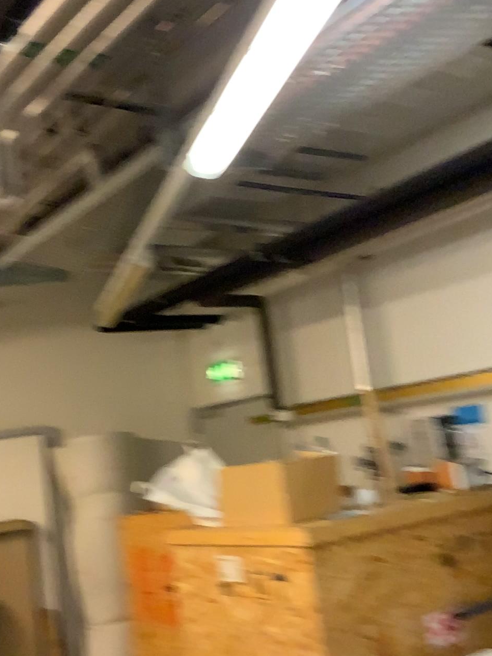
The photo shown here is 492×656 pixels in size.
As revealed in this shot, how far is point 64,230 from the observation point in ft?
13.1

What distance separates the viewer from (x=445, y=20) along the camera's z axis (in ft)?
8.76

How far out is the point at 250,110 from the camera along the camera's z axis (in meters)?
3.05

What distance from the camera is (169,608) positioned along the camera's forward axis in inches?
140

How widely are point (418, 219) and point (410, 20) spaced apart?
1.76 meters

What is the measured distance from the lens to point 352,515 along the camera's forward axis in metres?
3.38

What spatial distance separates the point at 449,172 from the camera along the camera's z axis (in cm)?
408

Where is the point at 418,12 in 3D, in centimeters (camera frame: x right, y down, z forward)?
(52, -96, 261)

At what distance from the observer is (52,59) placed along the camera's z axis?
3.60 meters

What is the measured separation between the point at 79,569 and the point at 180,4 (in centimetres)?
327

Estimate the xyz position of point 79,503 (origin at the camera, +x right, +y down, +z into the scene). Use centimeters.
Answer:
(-100, 105, 489)

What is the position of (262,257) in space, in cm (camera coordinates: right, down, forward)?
(10, -42, 497)

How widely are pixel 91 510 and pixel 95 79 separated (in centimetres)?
256

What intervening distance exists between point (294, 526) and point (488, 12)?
2025 mm

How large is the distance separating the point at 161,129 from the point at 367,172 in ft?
4.08

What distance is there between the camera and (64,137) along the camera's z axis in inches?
162

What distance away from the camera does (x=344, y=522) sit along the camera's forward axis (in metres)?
3.34

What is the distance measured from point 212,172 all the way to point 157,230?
780 millimetres
